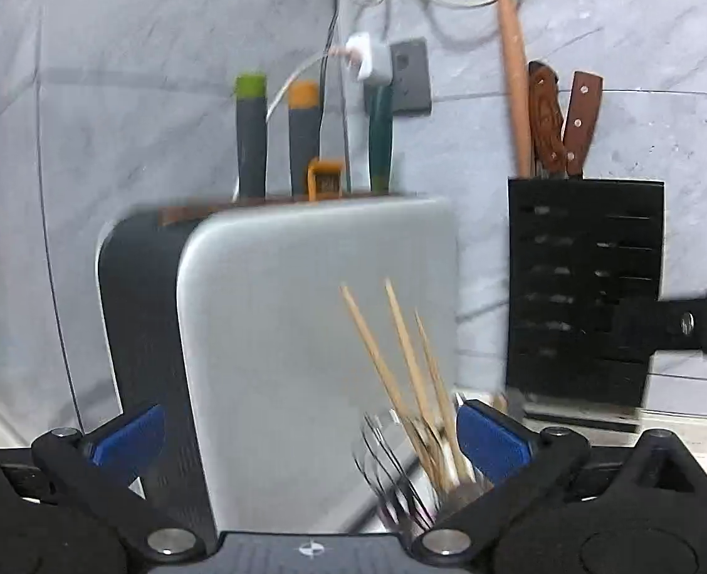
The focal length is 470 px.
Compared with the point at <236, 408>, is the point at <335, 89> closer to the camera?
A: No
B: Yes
A
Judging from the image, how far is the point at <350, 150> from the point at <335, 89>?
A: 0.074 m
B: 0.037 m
A
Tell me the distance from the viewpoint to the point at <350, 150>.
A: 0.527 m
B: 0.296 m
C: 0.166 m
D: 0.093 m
A
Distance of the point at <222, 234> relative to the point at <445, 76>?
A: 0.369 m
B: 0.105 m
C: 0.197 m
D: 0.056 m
A
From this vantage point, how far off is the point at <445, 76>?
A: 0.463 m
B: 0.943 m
A
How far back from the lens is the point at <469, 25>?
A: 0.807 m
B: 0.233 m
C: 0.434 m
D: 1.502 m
C
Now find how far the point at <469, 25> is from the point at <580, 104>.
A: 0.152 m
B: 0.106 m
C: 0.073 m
A
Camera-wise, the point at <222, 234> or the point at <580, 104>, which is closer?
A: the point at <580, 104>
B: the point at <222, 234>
B
